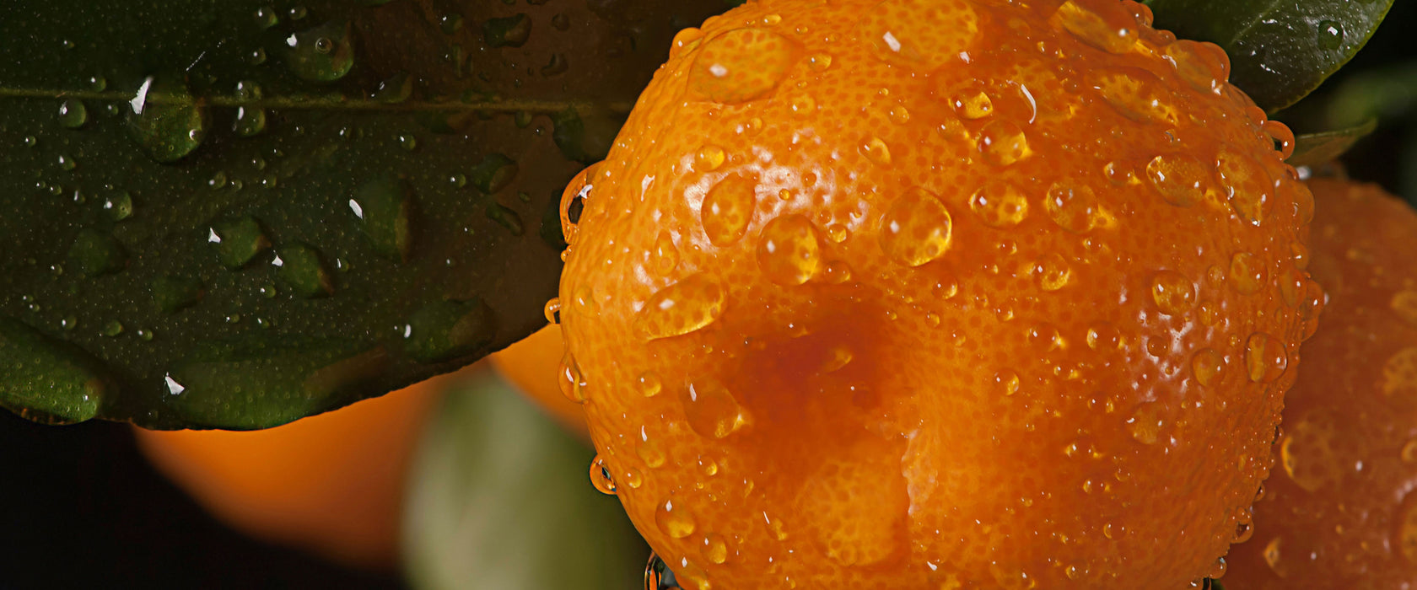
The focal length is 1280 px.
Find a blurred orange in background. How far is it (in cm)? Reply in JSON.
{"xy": [308, 473], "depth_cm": 11.5}
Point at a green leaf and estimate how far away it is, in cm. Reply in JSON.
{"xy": [1328, 145], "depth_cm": 8.4}
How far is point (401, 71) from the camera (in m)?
0.072
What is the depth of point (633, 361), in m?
0.061
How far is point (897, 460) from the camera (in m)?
0.062
